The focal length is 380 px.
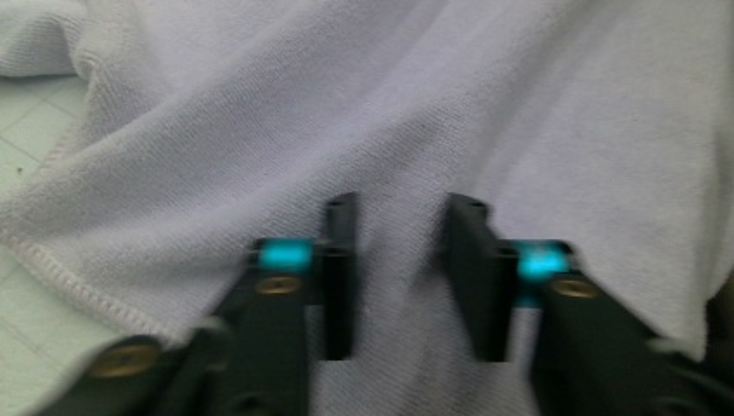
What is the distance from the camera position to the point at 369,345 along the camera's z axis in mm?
84

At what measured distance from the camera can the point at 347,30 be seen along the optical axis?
0.443 ft

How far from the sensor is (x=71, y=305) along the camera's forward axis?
94 millimetres

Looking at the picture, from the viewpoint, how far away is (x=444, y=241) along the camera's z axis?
9.7 cm

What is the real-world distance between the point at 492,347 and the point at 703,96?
138mm

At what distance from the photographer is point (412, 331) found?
3.36 inches

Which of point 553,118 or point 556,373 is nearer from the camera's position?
point 556,373

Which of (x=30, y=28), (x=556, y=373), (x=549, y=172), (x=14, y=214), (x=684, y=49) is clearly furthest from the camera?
(x=684, y=49)

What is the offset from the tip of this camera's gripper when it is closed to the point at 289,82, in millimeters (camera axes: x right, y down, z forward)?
(-34, -48, 6)

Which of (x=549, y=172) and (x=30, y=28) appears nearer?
(x=549, y=172)

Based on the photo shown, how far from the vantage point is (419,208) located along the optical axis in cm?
9.9

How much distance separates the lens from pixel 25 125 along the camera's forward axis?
13.3 centimetres

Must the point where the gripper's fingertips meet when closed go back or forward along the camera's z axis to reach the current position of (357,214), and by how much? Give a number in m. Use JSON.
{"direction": "back", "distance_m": 0.019}

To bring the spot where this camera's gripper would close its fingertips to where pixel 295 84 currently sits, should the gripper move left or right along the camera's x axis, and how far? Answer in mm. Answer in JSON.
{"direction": "left", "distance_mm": 33}

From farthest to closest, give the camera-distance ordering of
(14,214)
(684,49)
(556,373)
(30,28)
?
(684,49) > (30,28) > (14,214) > (556,373)

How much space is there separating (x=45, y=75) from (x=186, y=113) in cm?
8.9

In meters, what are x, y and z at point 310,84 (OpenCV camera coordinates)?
(-0.019, -0.041, 0.125)

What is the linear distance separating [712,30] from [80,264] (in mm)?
250

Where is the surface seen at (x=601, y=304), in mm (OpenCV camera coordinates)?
(41, 17, 65)

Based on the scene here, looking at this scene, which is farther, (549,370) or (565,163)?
(565,163)

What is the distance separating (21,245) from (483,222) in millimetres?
112

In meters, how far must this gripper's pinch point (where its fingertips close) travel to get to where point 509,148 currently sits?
0.045

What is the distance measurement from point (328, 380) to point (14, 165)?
0.421 feet

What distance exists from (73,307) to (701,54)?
243 mm

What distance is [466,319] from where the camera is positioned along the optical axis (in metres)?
0.084

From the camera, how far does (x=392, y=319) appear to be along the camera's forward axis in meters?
0.086

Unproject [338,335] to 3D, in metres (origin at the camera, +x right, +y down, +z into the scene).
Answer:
(-0.006, 0.026, 0.077)
